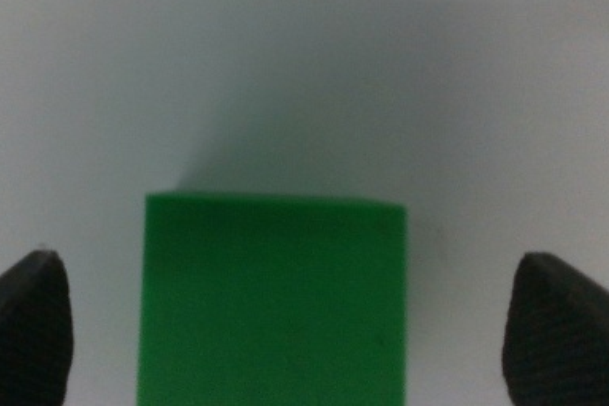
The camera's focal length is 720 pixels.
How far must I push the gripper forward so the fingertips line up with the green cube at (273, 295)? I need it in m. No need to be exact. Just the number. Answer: 0.02
